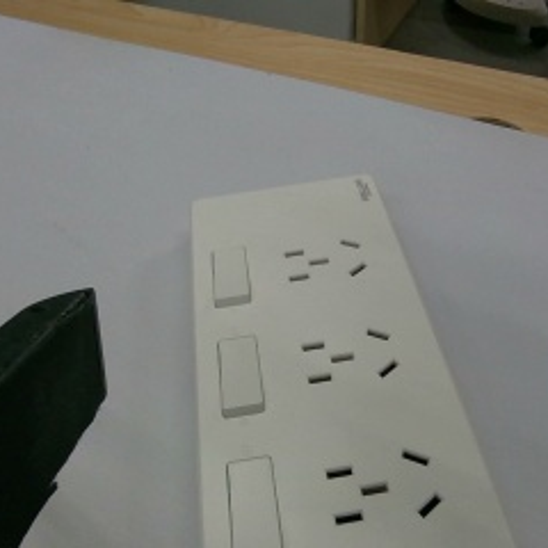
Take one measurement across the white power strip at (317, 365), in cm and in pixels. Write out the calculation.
True size ≈ 8.3 cm
Edges: (196, 370), (443, 361)
Size in the image = √((443 - 196)² + (370 - 361)²) = 247 px
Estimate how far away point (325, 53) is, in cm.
38.4
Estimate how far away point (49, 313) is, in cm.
8.0
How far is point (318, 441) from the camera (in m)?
0.15
